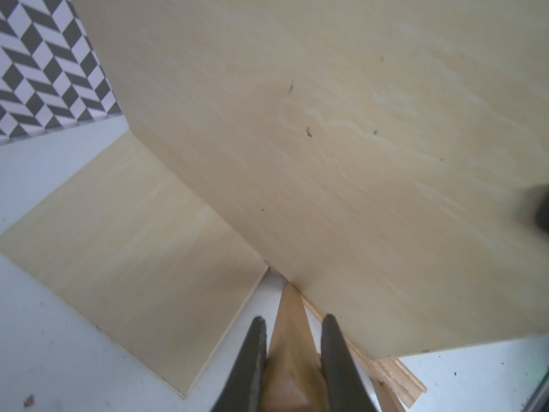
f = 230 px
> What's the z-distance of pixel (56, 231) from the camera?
0.314 meters.
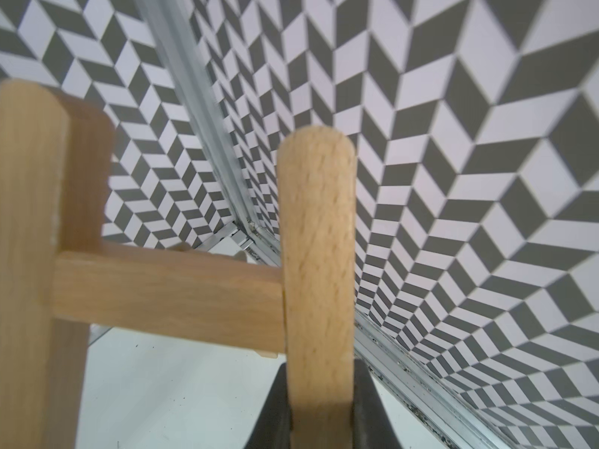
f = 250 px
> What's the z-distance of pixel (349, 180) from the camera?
0.061 meters.
